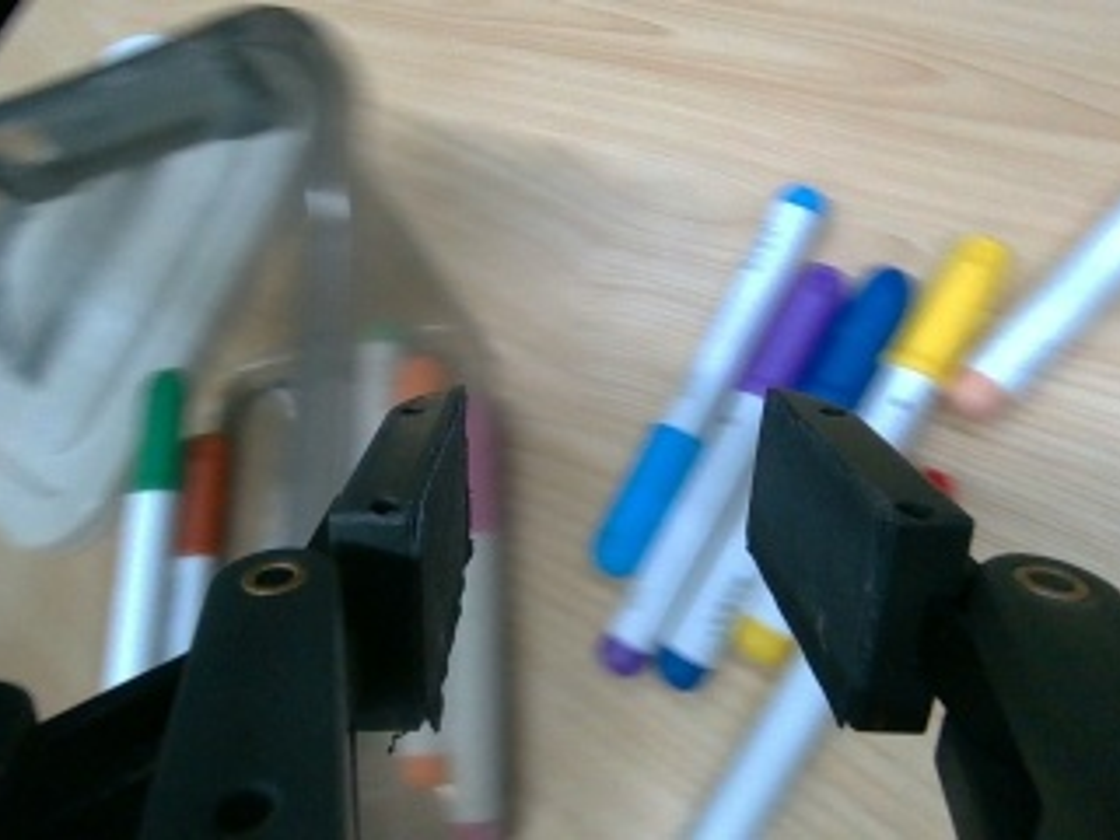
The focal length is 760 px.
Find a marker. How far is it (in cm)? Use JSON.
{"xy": [789, 232], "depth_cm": 23.5}
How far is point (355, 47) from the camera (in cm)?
35.0
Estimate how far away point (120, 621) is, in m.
0.256
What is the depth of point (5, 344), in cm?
35.6
